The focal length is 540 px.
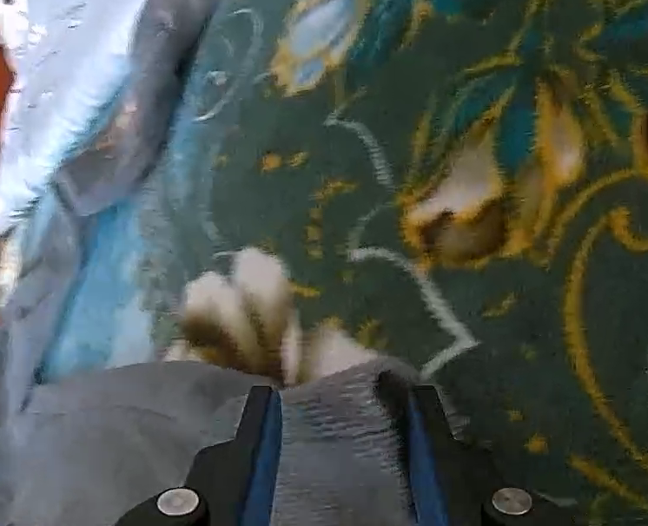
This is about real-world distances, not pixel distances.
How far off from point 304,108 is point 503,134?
11.1cm

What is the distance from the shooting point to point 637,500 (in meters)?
0.09

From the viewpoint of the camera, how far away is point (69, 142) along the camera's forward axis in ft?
2.06

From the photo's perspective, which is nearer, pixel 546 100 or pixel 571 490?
pixel 571 490

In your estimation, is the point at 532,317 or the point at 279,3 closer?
the point at 532,317

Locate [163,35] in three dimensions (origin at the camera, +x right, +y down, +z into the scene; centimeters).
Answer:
(-12.2, -17.1, 36.2)

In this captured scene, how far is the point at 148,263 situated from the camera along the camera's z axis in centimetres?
32.8

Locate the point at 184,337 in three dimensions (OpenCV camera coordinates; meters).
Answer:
(-0.071, 0.038, 0.262)

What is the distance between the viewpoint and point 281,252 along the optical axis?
0.705 feet

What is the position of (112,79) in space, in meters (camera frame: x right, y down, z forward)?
(-0.231, -0.199, 0.523)

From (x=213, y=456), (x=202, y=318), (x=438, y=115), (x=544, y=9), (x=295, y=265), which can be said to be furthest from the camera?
(x=202, y=318)

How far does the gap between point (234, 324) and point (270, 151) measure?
3.20 inches

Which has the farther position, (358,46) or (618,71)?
(358,46)

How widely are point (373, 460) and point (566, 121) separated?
102mm

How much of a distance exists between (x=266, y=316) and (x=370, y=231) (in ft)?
0.20

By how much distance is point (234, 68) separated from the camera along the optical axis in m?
0.31

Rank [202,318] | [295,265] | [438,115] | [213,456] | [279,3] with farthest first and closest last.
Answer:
1. [279,3]
2. [202,318]
3. [295,265]
4. [438,115]
5. [213,456]

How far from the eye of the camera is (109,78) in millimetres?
522

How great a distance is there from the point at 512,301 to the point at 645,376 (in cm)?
4.1

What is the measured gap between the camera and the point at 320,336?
18.3 cm

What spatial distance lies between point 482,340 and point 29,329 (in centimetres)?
52.9

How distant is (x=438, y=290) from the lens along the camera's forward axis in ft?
0.49

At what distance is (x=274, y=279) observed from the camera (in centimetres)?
21.2
